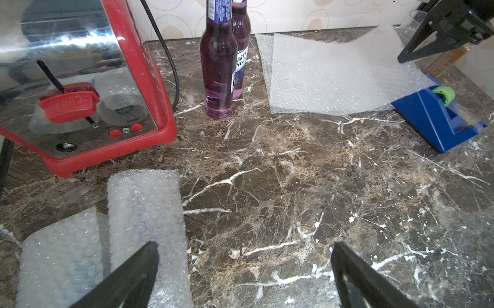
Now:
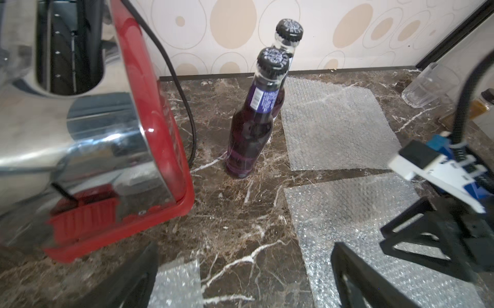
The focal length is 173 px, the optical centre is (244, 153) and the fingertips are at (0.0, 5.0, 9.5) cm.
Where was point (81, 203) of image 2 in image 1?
[65, 92]
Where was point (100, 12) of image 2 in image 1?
out of view
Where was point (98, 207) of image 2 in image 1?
[80, 97]
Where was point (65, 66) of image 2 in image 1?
out of view
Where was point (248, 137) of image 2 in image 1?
[216, 58]
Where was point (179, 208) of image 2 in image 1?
[162, 135]
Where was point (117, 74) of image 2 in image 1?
out of view
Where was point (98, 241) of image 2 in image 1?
[90, 158]
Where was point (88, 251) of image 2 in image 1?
[83, 168]
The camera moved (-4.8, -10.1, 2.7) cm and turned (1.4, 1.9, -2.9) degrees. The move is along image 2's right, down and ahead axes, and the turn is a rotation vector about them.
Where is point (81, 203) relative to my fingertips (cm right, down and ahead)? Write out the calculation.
Match in image 1: (65, 92)
Lens distortion: small
With the camera's turn undone = (65, 92) rotated by (-1.4, -1.9, 2.9) degrees = (58, 85)
Parallax in y = 85 − 203 = -118 px
Pixels from centre = 85 − 153 = -68 px
Depth = (focal length × move down − pixels from centre × move ahead) ÷ parallax = (173 × (-10.1) − (-68) × 2.7) ÷ (-118) = (-1747.3 − (-183.6)) ÷ (-118) = -1563.7 ÷ (-118) = 13.3 cm
Right of the camera ≈ -12.6 cm
Down from the camera ≈ 3.6 cm
Offset = (right, down, depth) − fingertips = (-12.6, 3.6, 13.3) − (0.0, 5.0, 9.5) = (-12.6, -1.4, 3.8) cm
Between the fingers? no
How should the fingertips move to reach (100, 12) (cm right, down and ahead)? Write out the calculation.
Match in image 1: out of view, so can't triangulate
Depth ≈ 13.7 cm
Right of the camera ≈ -11.5 cm
Down from the camera ≈ -10.5 cm
Offset = (right, down, depth) − fingertips = (-11.5, -10.5, 13.7) − (0.0, 5.0, 9.5) = (-11.5, -15.5, 4.2) cm
Between the fingers? no
